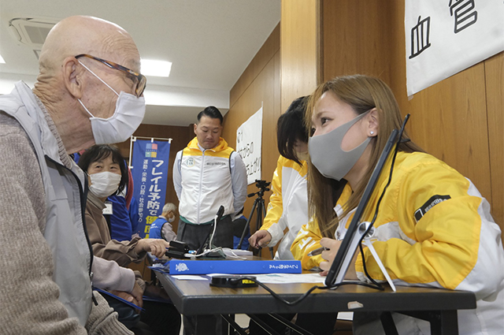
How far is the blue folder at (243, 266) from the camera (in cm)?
96.3
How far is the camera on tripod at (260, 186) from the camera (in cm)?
343.8
